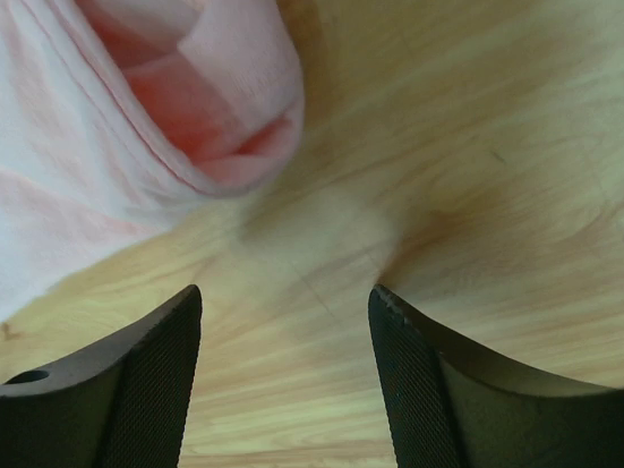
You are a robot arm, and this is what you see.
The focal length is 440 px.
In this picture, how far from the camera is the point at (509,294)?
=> Approx. 134 millimetres.
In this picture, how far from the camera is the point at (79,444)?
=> Approx. 61 millimetres.
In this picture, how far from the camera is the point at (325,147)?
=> Approx. 124 millimetres.
